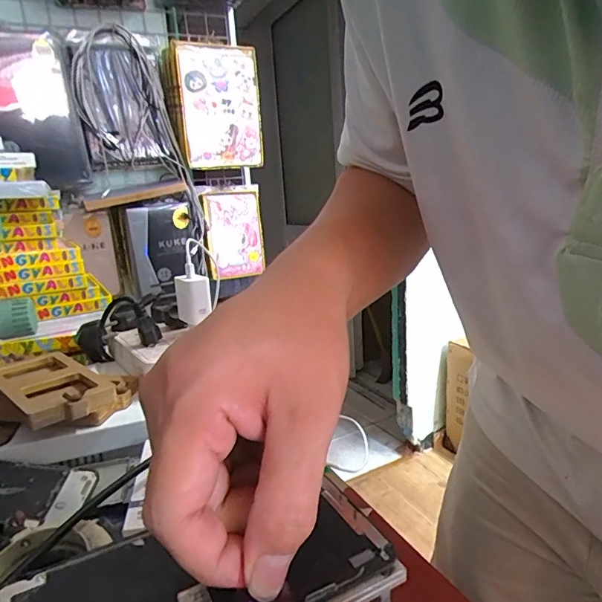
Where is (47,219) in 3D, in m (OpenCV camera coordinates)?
(-0.349, -0.112, 0.616)

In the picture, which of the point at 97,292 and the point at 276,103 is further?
the point at 276,103

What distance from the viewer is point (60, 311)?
634 millimetres

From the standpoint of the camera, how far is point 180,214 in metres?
1.038

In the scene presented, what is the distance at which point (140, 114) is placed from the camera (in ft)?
3.427

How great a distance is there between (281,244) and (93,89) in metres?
1.935

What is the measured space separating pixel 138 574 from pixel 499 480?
38.5 cm

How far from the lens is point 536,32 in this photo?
19.0cm

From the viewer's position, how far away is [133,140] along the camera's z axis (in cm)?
105.2

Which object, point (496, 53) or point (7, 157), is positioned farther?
point (7, 157)

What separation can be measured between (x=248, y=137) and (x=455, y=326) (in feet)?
3.480

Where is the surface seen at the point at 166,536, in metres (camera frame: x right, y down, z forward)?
(-0.046, 0.081, 0.154)

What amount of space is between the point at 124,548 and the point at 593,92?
27.6cm

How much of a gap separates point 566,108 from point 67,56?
3.413 feet

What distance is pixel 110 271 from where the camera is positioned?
114.9 cm

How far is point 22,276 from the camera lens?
603 millimetres

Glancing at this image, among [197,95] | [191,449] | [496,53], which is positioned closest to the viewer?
[191,449]

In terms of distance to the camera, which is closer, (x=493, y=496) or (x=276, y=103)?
(x=493, y=496)

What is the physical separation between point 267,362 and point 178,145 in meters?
1.010

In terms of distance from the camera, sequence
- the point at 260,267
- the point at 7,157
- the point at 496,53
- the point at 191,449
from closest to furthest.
the point at 191,449 → the point at 496,53 → the point at 7,157 → the point at 260,267

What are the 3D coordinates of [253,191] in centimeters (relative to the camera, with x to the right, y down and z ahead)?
(-12.8, -29.8, 121.7)

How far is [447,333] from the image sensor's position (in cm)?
173.5

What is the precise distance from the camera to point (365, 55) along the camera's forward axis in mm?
292
